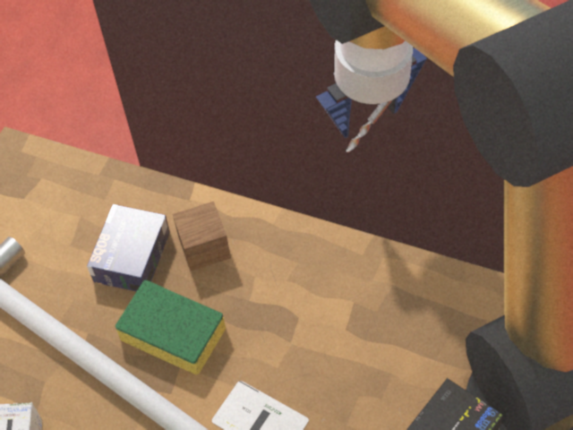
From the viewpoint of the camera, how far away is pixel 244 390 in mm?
1183

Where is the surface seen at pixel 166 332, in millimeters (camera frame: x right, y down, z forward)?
(-125, 123, 1189)

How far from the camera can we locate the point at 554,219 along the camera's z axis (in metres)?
0.843

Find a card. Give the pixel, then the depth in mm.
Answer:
[256,412], 1168 mm

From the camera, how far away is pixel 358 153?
5.274ft

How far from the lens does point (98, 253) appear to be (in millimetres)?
1243

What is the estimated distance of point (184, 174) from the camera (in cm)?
183.8

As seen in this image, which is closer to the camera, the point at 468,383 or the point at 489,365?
the point at 489,365

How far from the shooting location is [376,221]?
173.8 centimetres

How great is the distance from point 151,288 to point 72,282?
4.15 inches

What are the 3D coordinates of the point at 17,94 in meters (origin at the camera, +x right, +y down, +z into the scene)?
(-0.527, -0.236, 2.225)

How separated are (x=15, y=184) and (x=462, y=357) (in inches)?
22.07

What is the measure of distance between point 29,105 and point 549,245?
1.534 m

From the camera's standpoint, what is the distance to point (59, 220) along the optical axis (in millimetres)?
1314

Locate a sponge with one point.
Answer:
[171, 327]

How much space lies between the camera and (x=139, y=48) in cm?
159.9

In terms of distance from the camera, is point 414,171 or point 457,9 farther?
point 414,171

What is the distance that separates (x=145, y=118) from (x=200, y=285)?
21.73 inches
